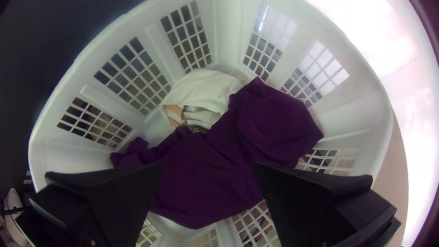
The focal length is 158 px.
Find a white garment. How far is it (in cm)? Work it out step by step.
Position in the image: (200, 91)
Edge pixels: (172, 127), (223, 72)
Size in pixels = √((223 − 172)² + (127 − 72)²) = 75 px
True size ≈ 18.1 cm
Distance = focal length × true size ÷ size in pixels = 158 × 18.1 ÷ 75 = 38.1 cm
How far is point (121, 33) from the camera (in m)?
0.18
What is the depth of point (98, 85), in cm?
22.1
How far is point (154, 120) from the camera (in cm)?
39.6
